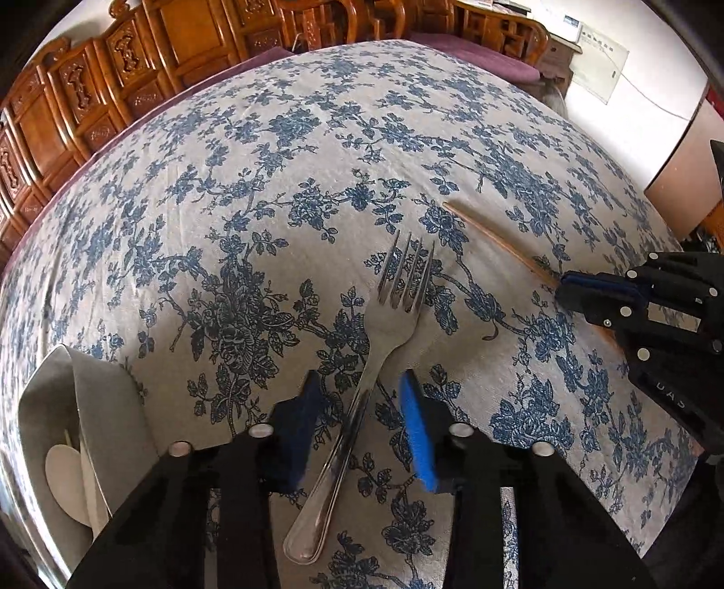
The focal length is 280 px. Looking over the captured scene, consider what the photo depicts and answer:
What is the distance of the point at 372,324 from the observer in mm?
140

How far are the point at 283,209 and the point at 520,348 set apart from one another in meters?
0.168

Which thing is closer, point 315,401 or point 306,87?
point 315,401

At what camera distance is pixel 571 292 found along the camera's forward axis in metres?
0.128

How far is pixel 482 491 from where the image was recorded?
0.166 feet

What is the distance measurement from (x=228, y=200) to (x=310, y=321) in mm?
120

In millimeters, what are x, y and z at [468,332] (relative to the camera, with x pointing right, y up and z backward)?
(55, -13, -137)

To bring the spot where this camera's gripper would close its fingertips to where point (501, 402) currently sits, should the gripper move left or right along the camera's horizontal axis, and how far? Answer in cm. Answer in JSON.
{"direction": "right", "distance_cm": 7.0}

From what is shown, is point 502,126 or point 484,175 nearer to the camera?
point 484,175

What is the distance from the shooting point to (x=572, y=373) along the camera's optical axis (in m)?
0.124

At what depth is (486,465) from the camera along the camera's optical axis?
5.9 cm

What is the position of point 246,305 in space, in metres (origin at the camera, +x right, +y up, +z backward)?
(-0.064, 0.002, -0.147)

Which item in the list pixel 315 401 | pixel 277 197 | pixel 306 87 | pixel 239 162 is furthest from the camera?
pixel 306 87

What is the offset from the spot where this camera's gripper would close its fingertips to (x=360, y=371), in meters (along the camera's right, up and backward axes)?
(0.000, 0.005, -0.001)

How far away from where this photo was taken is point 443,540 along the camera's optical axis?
0.096 m

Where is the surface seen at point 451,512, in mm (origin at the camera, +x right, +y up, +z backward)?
(43, -98, -102)

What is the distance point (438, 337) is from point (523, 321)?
5.3cm

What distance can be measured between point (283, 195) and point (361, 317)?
0.107m

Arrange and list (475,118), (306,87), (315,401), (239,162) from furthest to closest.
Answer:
1. (306,87)
2. (475,118)
3. (239,162)
4. (315,401)

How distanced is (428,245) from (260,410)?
129mm

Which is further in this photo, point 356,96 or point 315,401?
point 356,96

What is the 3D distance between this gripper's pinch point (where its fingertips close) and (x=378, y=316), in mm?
34

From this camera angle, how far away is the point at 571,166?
197mm

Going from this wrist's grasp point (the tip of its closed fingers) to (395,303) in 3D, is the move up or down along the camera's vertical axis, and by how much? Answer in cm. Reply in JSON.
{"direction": "up", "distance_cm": 3.7}

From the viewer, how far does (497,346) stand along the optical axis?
13.3 centimetres

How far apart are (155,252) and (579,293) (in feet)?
0.941

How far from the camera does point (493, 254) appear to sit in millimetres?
155
